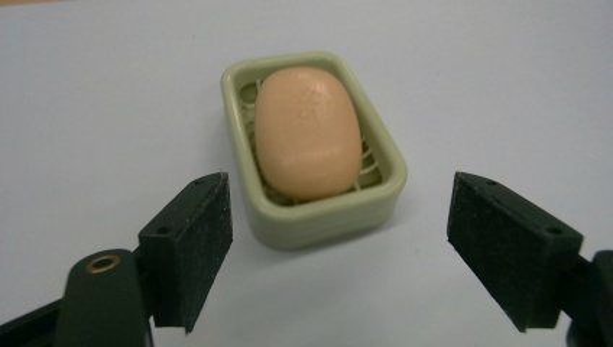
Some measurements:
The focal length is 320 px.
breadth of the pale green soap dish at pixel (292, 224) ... 8.5cm.
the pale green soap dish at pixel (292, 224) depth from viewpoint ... 15.0cm.
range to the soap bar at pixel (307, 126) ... 16.2cm.
